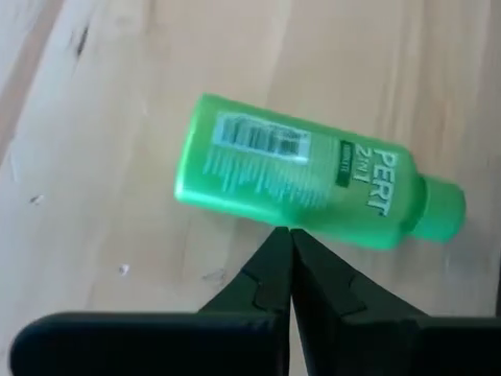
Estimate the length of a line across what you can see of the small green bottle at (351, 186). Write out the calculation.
Real size ≈ 9.7 cm
Edges: (184, 145), (463, 215)
Size in the image = √((463 - 184)² + (215 - 145)²) = 288 px
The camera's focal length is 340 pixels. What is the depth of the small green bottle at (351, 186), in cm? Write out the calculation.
Distance from the camera = focal length × real size / size in the image = 340 × 9.7 / 288 = 11.5 cm
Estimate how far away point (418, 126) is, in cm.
14.2
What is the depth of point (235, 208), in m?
0.109
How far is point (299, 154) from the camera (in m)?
0.107
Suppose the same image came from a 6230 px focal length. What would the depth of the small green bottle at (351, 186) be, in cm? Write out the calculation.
Distance from the camera = focal length × real size / size in the image = 6230 × 9.7 / 288 = 209.8 cm
